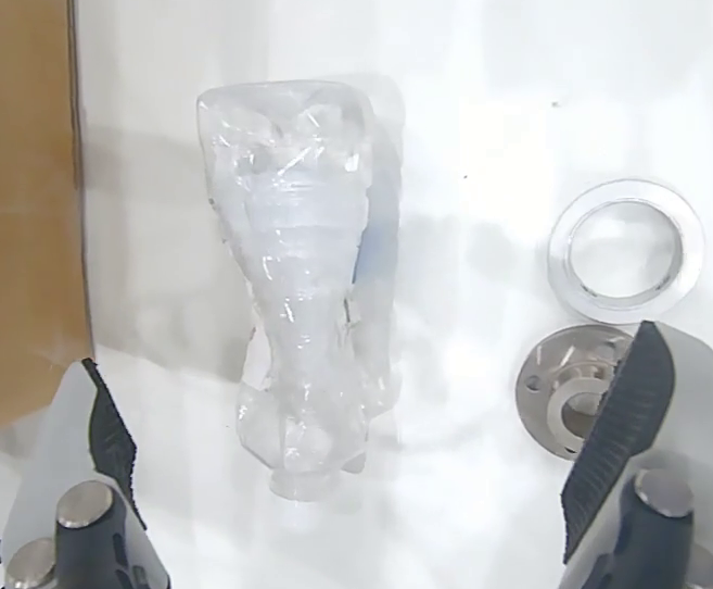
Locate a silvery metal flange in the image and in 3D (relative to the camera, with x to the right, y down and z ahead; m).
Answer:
(561,395), at (0.076, 0.040, 0.189)

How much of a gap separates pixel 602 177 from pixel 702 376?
12.5 cm

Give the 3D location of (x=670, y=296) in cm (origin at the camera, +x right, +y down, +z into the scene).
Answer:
(10.9, 0.3, 17.5)

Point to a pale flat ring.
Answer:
[624,257]

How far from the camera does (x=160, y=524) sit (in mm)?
346

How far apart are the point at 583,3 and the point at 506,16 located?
2.7cm

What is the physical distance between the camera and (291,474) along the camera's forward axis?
20.6 cm

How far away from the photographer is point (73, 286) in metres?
0.31

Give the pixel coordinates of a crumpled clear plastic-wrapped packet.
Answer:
(298, 288)

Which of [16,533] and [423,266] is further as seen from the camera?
[423,266]

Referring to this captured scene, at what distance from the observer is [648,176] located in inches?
7.02

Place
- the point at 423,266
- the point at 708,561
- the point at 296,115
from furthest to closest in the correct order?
the point at 423,266
the point at 296,115
the point at 708,561

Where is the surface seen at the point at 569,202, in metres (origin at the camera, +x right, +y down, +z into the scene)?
(0.079, -0.032, 0.192)

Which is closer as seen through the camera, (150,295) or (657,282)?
(657,282)

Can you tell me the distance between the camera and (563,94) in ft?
0.60

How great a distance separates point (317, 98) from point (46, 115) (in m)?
0.18

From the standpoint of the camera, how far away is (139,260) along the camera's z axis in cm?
29.5

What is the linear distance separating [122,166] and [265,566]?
24.2 centimetres

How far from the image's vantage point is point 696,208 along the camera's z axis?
17.4 centimetres

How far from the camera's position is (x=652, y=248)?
0.601 feet
